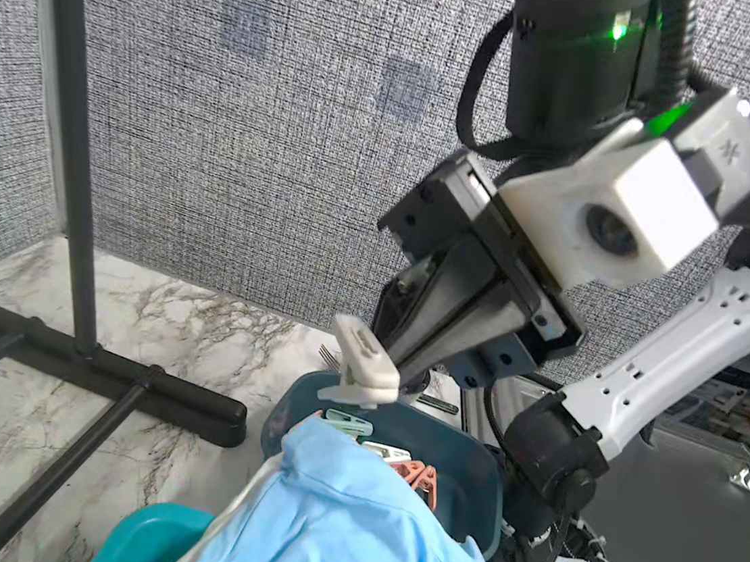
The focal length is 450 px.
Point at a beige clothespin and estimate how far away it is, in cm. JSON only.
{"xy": [361, 359], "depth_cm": 14.7}
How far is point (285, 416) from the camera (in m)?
0.485
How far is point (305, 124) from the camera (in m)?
0.664
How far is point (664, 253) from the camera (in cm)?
12.2
